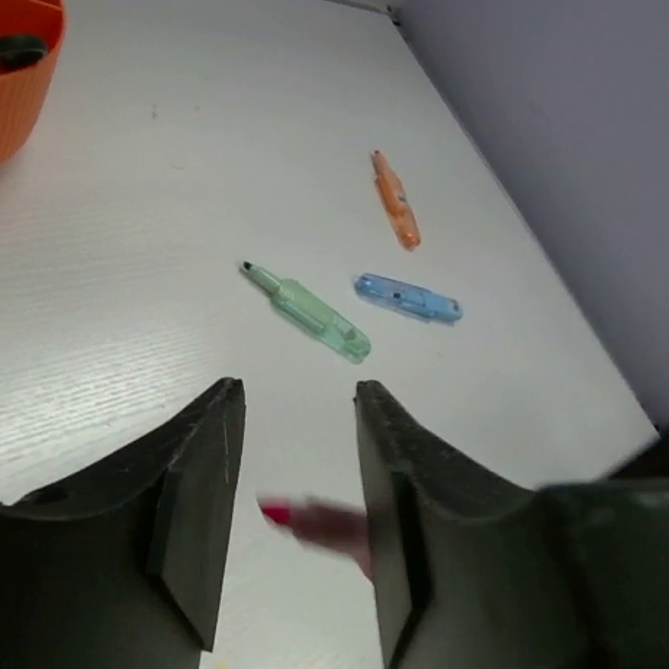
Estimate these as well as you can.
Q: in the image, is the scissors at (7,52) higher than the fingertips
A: yes
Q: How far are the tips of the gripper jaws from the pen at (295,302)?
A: 274 millimeters
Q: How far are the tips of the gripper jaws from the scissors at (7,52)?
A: 218 millimeters
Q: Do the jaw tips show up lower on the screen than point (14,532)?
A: no
